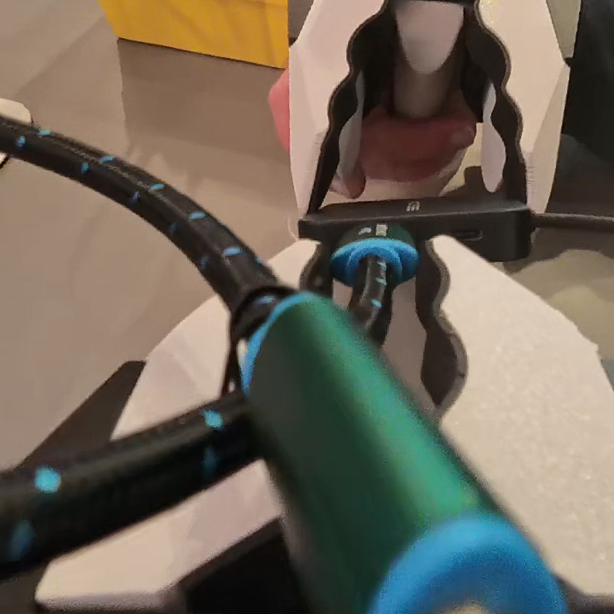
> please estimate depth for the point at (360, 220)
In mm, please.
154
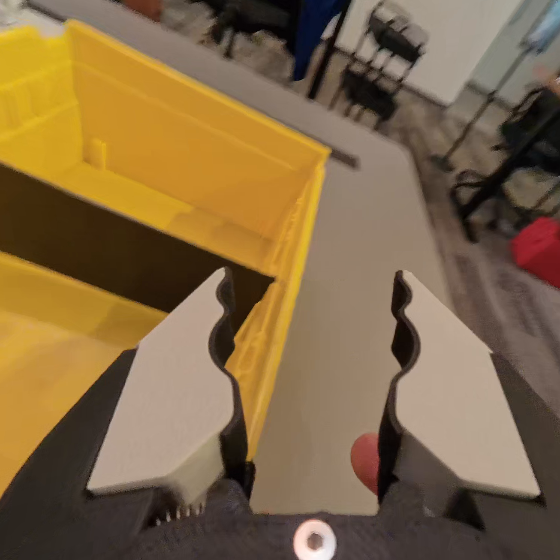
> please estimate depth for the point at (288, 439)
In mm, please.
225
